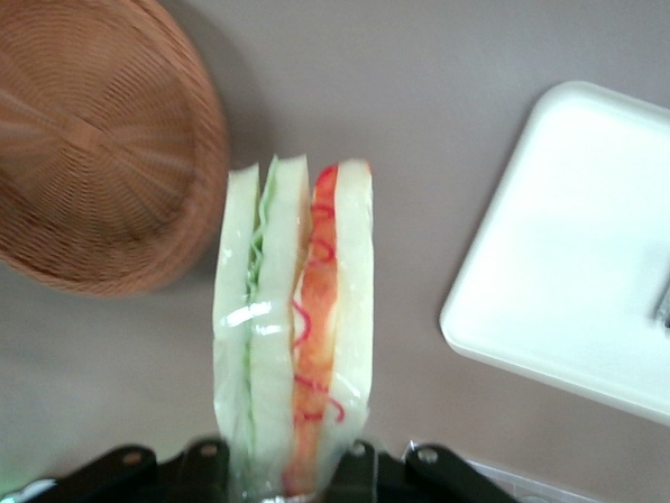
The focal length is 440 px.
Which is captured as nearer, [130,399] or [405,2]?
[405,2]

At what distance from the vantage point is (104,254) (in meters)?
0.443

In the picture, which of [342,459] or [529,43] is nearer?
[342,459]

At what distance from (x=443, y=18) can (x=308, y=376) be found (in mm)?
340

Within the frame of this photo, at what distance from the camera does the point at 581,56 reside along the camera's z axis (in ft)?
1.141

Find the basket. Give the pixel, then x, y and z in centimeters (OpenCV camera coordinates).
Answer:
(85, 129), at (-23.3, -11.4, 40.8)

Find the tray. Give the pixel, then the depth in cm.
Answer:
[574,282], 40.9 cm

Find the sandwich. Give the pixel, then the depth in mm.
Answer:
(295,327), 113 mm

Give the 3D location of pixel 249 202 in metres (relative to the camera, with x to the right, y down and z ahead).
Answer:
(-0.026, -0.015, 0.132)

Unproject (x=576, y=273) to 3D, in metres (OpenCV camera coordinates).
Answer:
(0.228, 0.021, 0.406)

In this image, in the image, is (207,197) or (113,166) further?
(113,166)

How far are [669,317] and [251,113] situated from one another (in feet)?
1.404

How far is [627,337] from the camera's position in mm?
421

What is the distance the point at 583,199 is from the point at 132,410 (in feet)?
1.814

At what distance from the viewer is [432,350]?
1.499 ft

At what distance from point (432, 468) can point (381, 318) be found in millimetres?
353

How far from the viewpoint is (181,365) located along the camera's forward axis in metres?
0.506

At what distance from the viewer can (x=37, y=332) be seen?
0.516 metres

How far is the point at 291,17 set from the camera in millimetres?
366

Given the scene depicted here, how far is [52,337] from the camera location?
0.515 m
